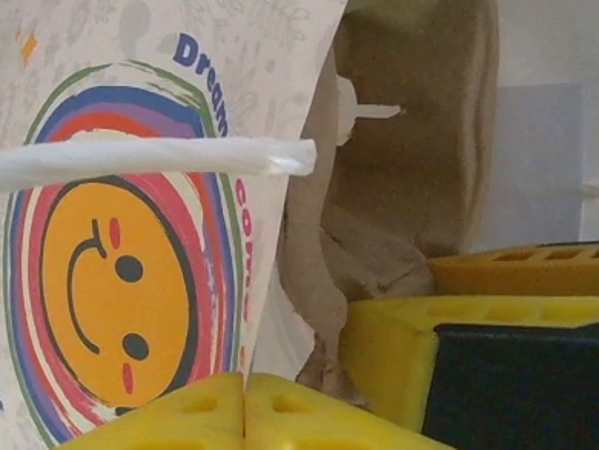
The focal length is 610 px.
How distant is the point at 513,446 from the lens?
0.108 meters

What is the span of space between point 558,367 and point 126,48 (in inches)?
4.18

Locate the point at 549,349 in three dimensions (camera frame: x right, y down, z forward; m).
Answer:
(0.041, 0.020, 0.105)

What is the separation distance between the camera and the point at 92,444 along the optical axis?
69 millimetres

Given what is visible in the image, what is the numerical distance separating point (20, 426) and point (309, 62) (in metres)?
0.152

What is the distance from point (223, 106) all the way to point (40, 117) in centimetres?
8.0

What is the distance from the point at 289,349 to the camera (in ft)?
0.404

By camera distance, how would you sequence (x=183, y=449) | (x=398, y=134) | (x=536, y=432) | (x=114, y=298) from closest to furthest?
(x=183, y=449), (x=536, y=432), (x=114, y=298), (x=398, y=134)

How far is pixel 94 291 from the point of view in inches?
5.61

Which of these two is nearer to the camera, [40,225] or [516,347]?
[516,347]

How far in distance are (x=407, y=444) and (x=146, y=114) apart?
0.085m

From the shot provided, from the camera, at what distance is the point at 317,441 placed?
0.073 metres

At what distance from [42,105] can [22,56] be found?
2.6cm

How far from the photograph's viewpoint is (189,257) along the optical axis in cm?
11.8

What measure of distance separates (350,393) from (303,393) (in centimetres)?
6.0

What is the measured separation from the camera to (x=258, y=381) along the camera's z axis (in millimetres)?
88

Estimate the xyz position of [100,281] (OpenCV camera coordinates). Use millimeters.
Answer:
(-47, 14, 141)

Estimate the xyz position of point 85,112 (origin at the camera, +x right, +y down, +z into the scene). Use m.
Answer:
(-0.053, -0.028, 0.143)

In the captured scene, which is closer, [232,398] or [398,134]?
[232,398]

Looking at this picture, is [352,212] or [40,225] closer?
[40,225]

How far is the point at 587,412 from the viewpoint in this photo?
0.099m

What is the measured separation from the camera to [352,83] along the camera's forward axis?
0.637 feet

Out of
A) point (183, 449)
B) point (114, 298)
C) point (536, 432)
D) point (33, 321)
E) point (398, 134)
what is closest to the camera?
point (183, 449)
